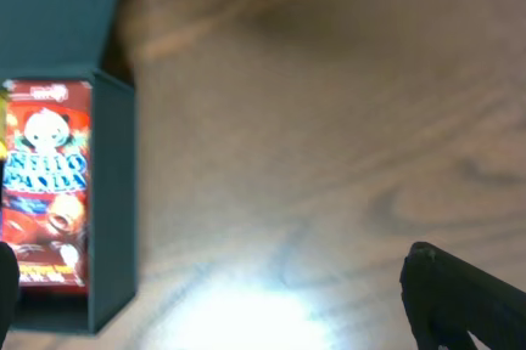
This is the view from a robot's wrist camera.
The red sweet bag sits 28.0 centimetres from the camera.
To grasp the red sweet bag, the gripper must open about 5.9 centimetres.
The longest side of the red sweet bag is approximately 14.4 centimetres.
